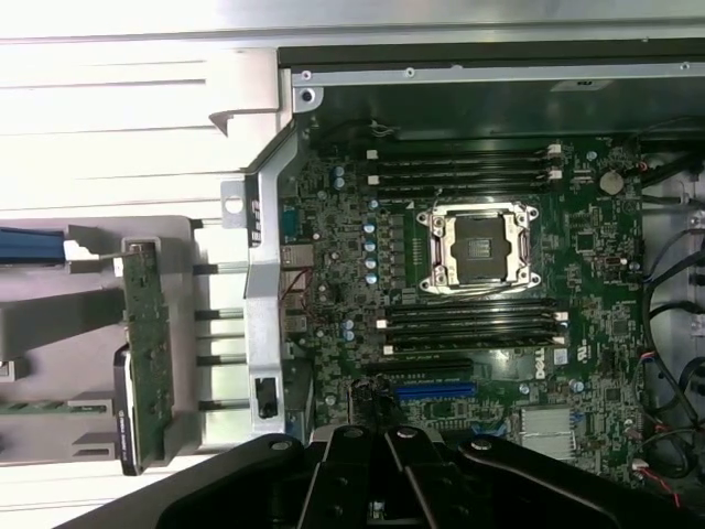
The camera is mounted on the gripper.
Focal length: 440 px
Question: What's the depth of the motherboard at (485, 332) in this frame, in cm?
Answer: approximately 36.2 centimeters

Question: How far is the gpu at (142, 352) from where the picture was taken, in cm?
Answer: approximately 30.7 centimeters

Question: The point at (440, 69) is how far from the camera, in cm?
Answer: approximately 20.9 centimeters

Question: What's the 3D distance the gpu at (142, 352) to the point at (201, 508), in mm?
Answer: approximately 254 millimeters

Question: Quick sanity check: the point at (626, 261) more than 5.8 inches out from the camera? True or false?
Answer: true

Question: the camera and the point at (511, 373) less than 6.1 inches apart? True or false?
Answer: false

